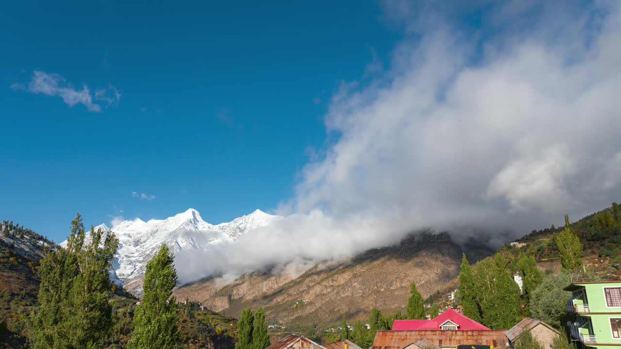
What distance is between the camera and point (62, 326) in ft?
122

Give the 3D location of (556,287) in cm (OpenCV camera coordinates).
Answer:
(4023, 1851, 5866)

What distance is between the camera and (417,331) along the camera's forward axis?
59031 mm

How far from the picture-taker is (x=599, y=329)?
41531mm

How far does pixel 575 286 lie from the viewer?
45781 millimetres

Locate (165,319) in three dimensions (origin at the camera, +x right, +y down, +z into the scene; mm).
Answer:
(-13074, 13074, 32406)

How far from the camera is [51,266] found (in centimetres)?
4069

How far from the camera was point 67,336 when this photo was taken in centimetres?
3684

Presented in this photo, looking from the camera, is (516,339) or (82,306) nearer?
(82,306)

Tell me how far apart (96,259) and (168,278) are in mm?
12833

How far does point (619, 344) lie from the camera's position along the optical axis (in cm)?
4009

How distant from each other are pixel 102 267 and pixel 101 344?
8131mm

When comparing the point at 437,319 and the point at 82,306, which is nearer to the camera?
the point at 82,306

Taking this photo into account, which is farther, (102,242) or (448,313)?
(448,313)

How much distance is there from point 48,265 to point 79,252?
3.20 meters

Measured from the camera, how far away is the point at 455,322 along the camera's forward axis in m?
65.2

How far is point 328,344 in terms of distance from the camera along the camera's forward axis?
49.5m

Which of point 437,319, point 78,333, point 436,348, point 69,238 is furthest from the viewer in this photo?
point 437,319

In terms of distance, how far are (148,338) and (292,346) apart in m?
17.9

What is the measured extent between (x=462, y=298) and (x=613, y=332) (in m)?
38.6

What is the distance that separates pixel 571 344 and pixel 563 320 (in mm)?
15716

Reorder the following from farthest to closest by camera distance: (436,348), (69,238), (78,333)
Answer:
(436,348) → (69,238) → (78,333)

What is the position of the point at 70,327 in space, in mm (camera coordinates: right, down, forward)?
(-24770, 15854, 37062)
